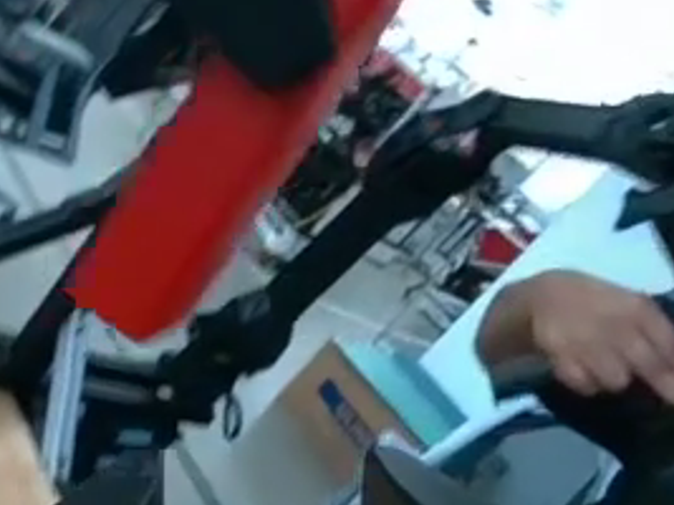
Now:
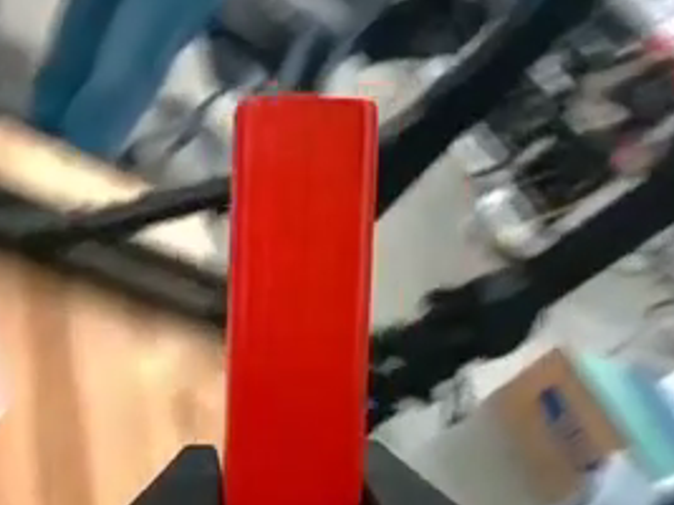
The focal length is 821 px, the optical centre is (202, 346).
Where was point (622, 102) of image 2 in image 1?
[351, 114]
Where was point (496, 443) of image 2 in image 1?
[285, 442]
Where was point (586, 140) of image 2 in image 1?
[331, 147]
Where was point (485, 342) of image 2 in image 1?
[247, 358]
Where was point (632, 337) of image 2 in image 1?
[393, 321]
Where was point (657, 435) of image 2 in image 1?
[420, 409]
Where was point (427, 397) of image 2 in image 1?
[204, 416]
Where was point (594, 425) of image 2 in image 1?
[368, 409]
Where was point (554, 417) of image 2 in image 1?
[333, 409]
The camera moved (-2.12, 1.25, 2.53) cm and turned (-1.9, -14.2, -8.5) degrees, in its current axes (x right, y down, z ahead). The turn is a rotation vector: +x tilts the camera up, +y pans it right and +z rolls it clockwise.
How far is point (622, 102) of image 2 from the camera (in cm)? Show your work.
Match in image 1: (351, 114)
Lens distortion: small
Corrected for the turn = (351, 114) rotated by (1.9, 14.2, 8.5) degrees = (618, 106)
Disparity in x = 618 - 622 = -4 px, too small to triangulate
Depth by eye ≈ 474.8 cm
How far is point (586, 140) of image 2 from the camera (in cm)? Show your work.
Match in image 1: (331, 147)
Lens distortion: small
Corrected for the turn = (331, 147) rotated by (1.9, 14.2, 8.5) degrees = (588, 140)
Disparity in x = 588 - 586 = 2 px, too small to triangulate
Depth by eye ≈ 488.4 cm
